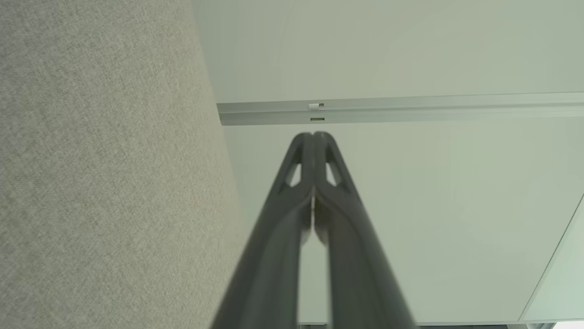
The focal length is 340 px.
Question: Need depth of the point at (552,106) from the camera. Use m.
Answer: Approximately 0.68 metres.

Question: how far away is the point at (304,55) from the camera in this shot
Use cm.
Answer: Approximately 70 centimetres.

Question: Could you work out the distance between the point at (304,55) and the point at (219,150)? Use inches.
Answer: Approximately 14 inches.

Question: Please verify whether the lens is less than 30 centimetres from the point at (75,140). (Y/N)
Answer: Y.

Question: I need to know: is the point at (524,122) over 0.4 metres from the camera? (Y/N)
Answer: Y.

